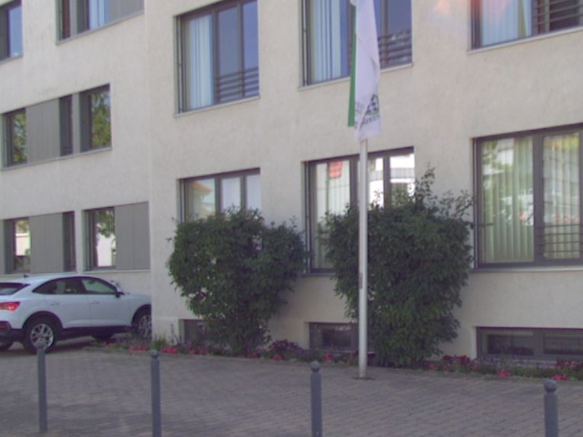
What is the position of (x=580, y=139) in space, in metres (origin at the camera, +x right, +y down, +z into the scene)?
(4.18, -1.09, 11.83)

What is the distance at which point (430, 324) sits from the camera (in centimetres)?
1150

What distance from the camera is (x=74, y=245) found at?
24.2m

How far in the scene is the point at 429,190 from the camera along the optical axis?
11727 mm

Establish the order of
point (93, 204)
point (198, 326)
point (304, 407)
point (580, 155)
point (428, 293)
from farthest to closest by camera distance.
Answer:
point (93, 204)
point (198, 326)
point (580, 155)
point (428, 293)
point (304, 407)

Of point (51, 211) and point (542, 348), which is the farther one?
point (51, 211)

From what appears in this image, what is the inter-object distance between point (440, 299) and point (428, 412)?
3247mm

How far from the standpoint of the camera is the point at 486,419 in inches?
316

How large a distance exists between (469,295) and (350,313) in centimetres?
201

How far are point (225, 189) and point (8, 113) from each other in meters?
12.3

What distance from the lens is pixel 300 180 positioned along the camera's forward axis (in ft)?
47.9

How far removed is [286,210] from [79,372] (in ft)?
14.8

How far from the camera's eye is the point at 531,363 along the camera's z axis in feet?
34.9

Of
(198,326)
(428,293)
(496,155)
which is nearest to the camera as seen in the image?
(428,293)

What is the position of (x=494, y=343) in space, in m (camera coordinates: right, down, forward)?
(3.31, 1.98, 13.08)

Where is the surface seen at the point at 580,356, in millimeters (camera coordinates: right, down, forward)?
(4617, 2132, 12773)

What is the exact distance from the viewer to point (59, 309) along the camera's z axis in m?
16.5

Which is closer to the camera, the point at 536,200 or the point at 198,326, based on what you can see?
the point at 536,200

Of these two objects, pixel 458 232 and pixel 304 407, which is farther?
pixel 458 232

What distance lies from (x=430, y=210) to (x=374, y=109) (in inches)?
70.8

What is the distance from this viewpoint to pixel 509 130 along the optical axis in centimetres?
1198

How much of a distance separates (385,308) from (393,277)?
540 mm

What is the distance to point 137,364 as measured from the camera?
45.9 ft
